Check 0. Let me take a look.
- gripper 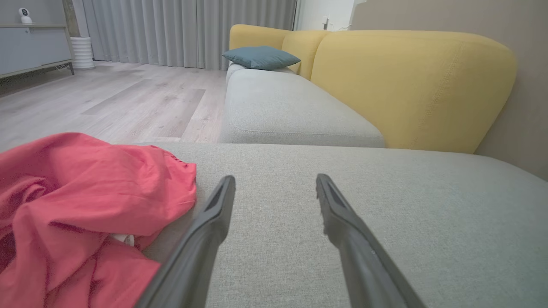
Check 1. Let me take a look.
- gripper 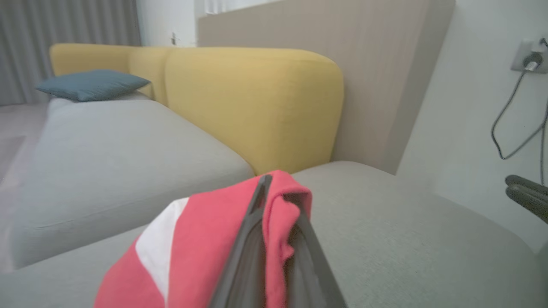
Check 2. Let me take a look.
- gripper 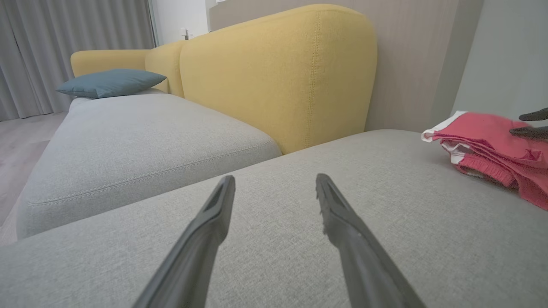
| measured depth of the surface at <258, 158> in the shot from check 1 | 2 ft |
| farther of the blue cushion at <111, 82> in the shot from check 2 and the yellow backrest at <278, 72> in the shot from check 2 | The blue cushion |
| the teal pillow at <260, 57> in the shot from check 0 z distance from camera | 5 ft |
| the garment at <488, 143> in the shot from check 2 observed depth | 1 ft |
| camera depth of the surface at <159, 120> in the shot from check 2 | 2 ft |
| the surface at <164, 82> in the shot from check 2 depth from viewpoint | 5 ft |
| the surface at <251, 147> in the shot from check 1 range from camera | 2 ft |
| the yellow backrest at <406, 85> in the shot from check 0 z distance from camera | 2 ft |
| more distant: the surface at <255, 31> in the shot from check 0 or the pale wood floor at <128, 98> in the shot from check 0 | The surface at <255, 31> in the shot from check 0 |
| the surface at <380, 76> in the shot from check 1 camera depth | 2 ft |
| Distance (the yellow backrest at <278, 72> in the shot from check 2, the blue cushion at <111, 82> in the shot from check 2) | 4 ft |
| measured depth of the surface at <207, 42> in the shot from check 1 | 5 ft |
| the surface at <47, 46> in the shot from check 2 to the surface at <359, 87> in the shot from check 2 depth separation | 5 ft |
